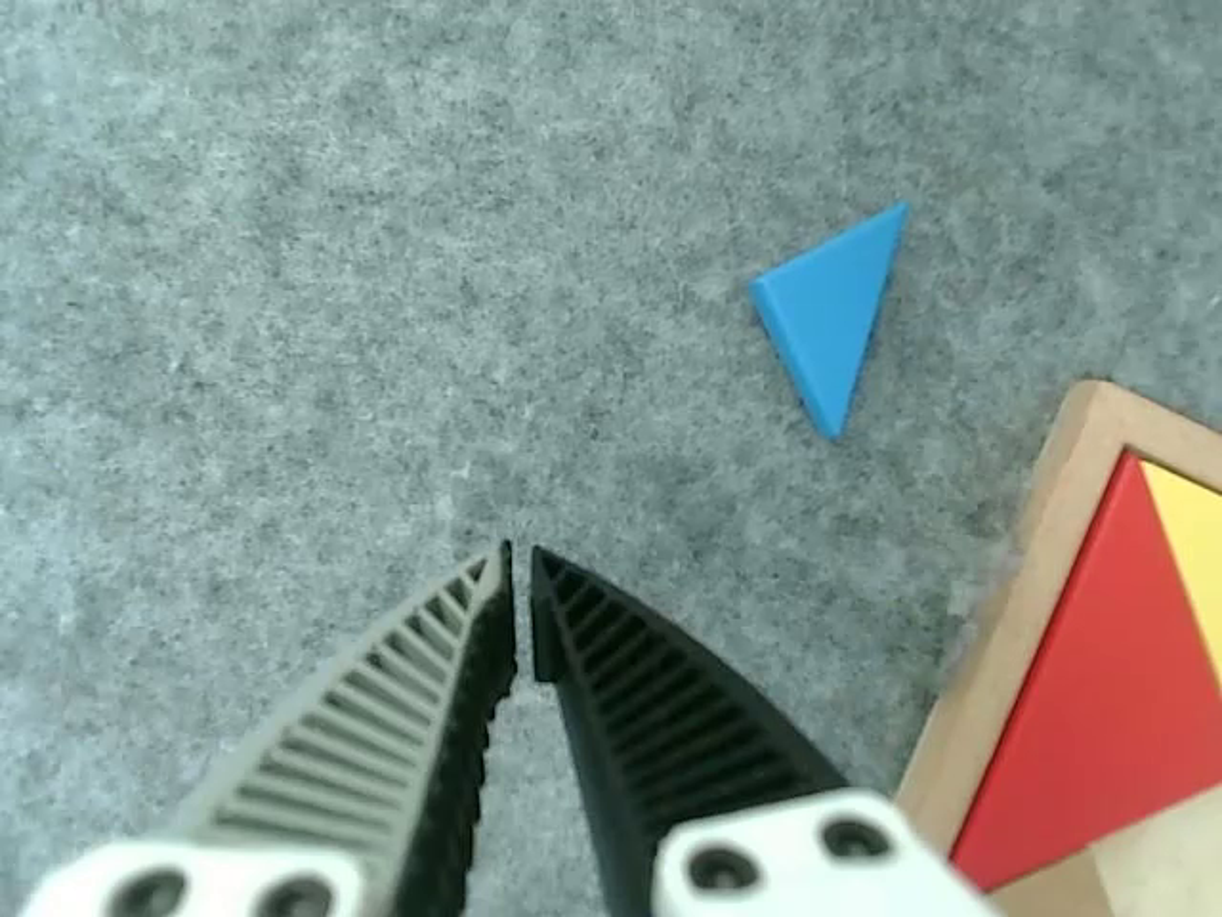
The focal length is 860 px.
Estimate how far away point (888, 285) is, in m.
0.175
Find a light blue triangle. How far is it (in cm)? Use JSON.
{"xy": [831, 318], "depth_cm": 16.7}
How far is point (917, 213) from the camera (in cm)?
17.6
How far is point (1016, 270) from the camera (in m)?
0.177
